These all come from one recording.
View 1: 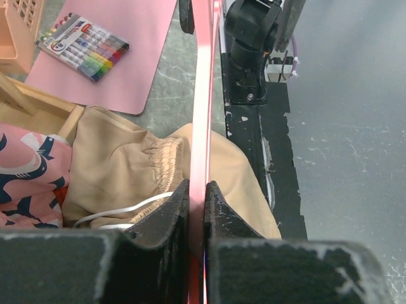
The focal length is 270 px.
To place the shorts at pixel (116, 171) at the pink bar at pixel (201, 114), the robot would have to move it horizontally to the right in the image.
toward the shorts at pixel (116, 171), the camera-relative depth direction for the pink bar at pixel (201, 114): farther
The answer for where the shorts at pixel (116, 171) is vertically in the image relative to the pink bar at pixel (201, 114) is down.
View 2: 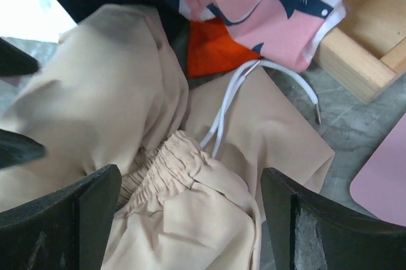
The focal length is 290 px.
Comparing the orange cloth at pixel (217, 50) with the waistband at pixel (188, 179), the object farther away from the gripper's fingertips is the orange cloth.
